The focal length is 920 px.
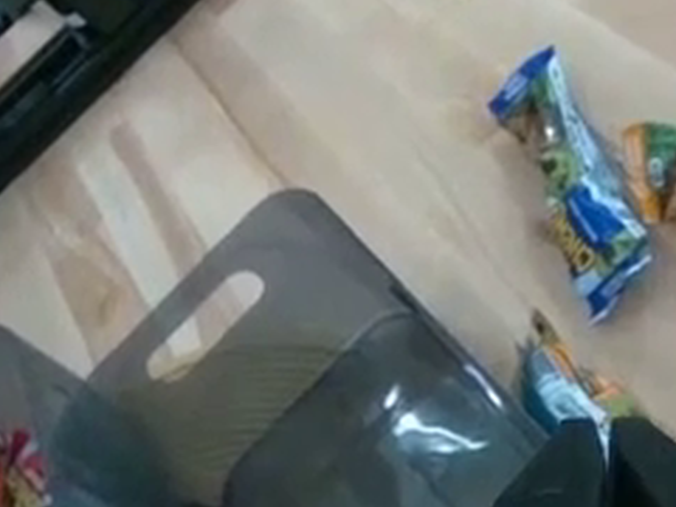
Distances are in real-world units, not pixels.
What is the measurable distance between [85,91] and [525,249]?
38.7 cm

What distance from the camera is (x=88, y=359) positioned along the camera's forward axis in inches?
20.70

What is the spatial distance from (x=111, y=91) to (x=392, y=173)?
0.915 ft

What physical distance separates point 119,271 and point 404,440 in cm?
24.4

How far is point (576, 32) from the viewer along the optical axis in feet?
1.426

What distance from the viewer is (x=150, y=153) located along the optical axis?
0.598m

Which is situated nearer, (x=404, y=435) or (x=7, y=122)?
(x=404, y=435)

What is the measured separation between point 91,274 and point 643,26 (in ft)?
1.112

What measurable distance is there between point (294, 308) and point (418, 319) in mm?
50

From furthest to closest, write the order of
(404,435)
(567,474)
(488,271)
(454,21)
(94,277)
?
(94,277)
(454,21)
(488,271)
(404,435)
(567,474)

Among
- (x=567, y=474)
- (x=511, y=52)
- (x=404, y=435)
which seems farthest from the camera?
(x=511, y=52)

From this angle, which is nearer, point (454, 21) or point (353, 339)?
point (353, 339)

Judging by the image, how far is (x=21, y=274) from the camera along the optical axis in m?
0.611

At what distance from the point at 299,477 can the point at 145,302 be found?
17.2cm

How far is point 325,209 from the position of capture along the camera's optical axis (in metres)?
0.346

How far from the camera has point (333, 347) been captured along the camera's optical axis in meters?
0.399

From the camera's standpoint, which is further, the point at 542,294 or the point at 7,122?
the point at 7,122

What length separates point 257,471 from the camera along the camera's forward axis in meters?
0.403

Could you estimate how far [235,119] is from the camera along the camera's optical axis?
1.849ft

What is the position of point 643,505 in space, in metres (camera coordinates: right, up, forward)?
(0.028, -0.023, 0.080)

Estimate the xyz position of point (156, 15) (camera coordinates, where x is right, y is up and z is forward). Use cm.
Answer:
(-11.6, 15.8, 66.2)

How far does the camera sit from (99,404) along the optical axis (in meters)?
0.374

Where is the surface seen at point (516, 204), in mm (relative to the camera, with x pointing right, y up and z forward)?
(79, 22, 401)
